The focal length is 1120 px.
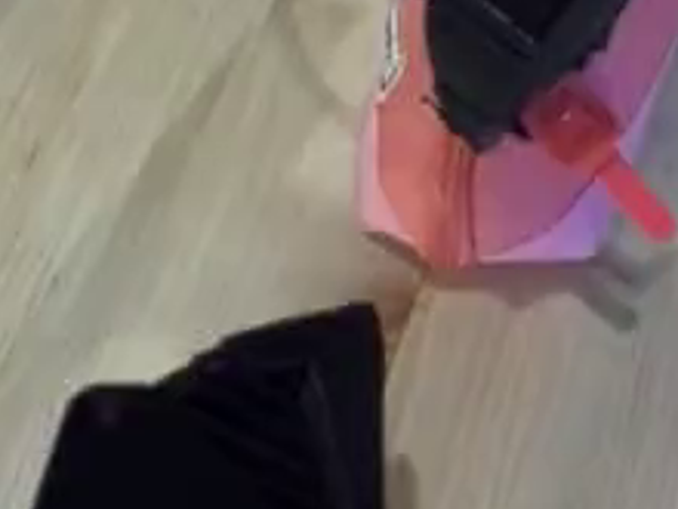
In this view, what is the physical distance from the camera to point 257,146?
38.6 centimetres

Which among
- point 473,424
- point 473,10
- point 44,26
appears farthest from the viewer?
point 44,26

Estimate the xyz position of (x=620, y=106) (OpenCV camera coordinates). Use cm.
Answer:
(8.1, -4.2, 31.8)

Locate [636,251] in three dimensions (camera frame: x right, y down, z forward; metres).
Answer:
(0.094, -0.001, 0.351)

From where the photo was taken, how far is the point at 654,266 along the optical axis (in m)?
0.348

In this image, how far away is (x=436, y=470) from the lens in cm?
33.3

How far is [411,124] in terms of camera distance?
1.079 ft

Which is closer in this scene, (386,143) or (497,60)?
(497,60)

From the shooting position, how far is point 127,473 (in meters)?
0.170

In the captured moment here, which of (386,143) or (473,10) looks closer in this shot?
(473,10)

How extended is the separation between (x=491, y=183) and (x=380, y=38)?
101 mm

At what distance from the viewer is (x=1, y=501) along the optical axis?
0.348 meters

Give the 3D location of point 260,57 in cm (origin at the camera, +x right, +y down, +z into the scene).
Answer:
(-2.8, -7.0, 40.0)

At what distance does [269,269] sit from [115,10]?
0.404 feet

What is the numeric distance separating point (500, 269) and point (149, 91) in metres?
0.142

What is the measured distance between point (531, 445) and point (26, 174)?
19.7 centimetres

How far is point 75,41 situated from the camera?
0.415 metres

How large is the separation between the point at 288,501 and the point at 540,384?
185 mm

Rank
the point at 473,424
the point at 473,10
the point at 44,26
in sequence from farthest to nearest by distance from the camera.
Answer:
the point at 44,26
the point at 473,424
the point at 473,10

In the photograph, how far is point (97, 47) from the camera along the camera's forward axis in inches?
16.23

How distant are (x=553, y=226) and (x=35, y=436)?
0.568ft

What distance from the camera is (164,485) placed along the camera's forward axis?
168 mm
